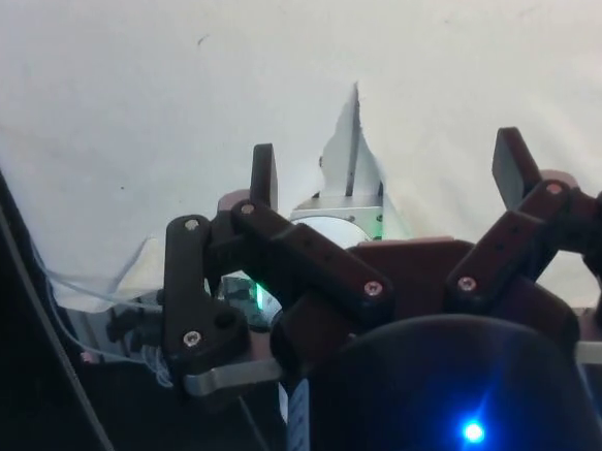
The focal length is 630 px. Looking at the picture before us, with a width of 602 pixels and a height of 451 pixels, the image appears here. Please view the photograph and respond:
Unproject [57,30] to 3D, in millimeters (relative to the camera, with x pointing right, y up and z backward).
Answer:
(-217, 174, -572)

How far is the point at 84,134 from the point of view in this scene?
66.0 centimetres

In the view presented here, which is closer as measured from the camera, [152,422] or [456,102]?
[456,102]

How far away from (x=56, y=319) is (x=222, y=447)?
12.96 inches

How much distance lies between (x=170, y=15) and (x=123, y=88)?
9.4cm

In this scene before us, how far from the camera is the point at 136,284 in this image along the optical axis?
0.82 meters

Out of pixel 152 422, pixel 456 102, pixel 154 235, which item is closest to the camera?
pixel 456 102

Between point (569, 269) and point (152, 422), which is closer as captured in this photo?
point (569, 269)

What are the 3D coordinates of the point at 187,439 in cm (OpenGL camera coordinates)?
(-18.1, -34.2, -100.7)

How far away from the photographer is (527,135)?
27.64 inches

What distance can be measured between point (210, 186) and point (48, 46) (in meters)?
0.22

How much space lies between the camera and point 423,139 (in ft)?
2.28

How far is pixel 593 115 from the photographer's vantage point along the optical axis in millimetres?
686

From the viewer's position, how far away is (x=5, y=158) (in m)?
0.68

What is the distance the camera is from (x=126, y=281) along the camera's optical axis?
2.687ft

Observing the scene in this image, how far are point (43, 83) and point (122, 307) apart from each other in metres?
0.37

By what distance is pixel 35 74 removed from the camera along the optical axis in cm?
60.3

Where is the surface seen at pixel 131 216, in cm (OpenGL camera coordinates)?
(-20.2, 1.1, -75.3)

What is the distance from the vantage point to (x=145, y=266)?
0.81 metres

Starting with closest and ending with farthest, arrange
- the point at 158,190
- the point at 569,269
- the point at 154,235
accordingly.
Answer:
the point at 158,190, the point at 154,235, the point at 569,269

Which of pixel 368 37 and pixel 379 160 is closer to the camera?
pixel 368 37

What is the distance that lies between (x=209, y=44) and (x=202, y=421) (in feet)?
2.12

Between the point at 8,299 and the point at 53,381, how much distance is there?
6.00 inches
